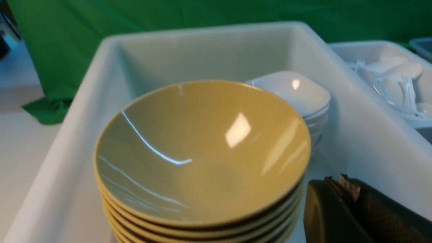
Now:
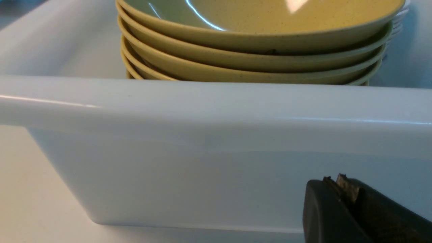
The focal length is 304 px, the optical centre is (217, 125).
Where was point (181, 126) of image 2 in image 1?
out of view
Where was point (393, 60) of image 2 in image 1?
[325, 137]
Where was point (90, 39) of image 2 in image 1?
[77, 189]
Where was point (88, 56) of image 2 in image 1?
[78, 205]
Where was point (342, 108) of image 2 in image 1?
out of view
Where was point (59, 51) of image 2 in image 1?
[58, 219]
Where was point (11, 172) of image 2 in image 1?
out of view
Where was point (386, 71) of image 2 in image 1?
[322, 144]
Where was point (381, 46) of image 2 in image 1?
[294, 187]
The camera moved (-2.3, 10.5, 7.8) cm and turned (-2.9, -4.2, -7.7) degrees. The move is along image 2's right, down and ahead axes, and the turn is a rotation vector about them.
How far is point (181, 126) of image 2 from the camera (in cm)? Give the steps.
Match in image 1: out of view, so can't triangulate
Depth: about 12.6 cm
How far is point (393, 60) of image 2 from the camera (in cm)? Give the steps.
Match in image 1: (325, 137)
Lens distortion: small
Corrected for the turn = (325, 137) rotated by (2.9, 4.2, 7.7) degrees = (349, 138)
Disparity in y = 138 - 60 = 78 px
Pixels from centre = 138 - 125 = 13 px
Depth = (focal length * move down - pixels from centre * move ahead) / disparity = (304 * 10.5 - 13 * 7.8) / 78 = (3192 - 101.4) / 78 = 3090.6 / 78 = 39.6 cm
